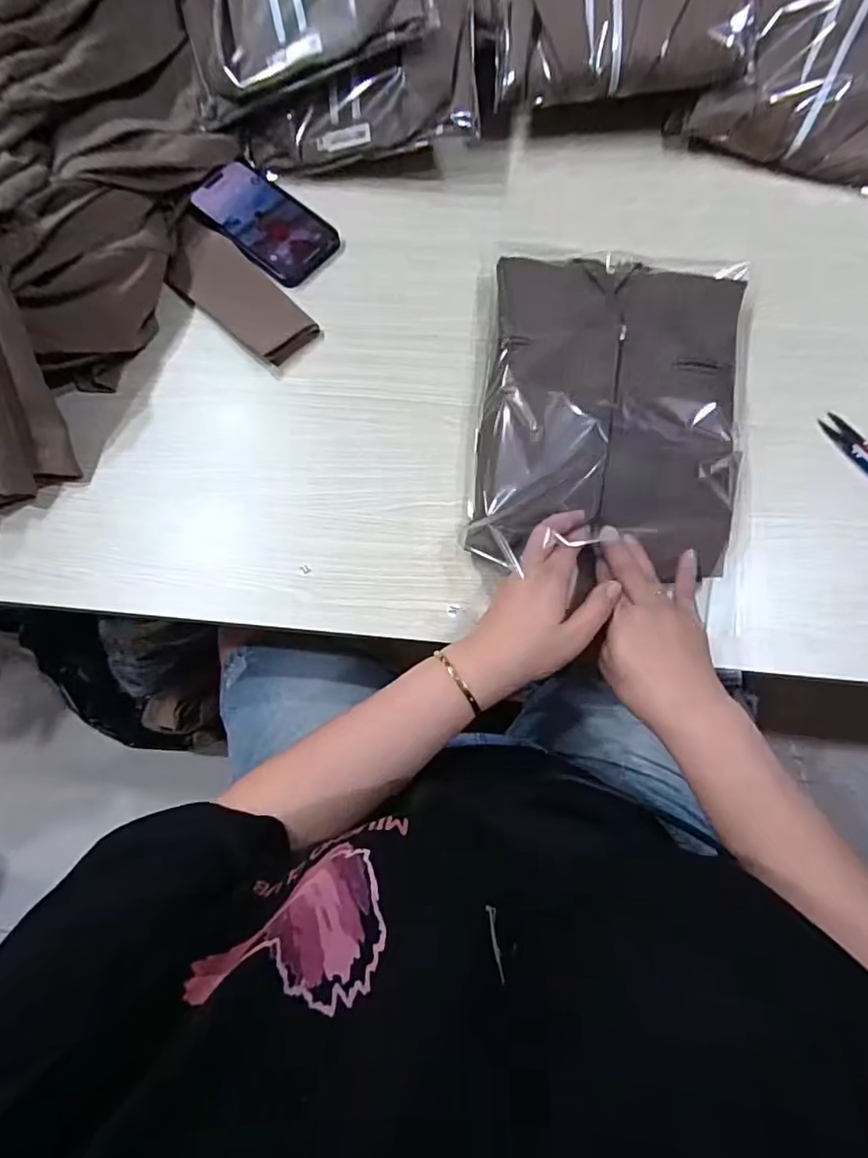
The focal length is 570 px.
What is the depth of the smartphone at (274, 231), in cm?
59.3
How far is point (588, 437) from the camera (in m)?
0.484
